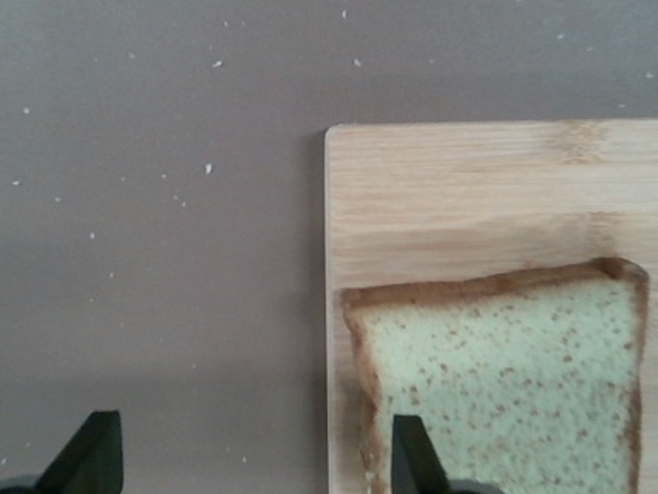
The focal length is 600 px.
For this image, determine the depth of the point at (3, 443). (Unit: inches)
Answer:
About 10.1 inches.
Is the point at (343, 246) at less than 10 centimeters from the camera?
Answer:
No
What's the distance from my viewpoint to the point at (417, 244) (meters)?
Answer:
0.237 meters from the camera.
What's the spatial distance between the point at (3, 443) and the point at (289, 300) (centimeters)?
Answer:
The distance is about 14.1 centimeters.
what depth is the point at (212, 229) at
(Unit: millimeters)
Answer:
I'd say 244 millimeters.
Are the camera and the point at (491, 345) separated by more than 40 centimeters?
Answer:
No
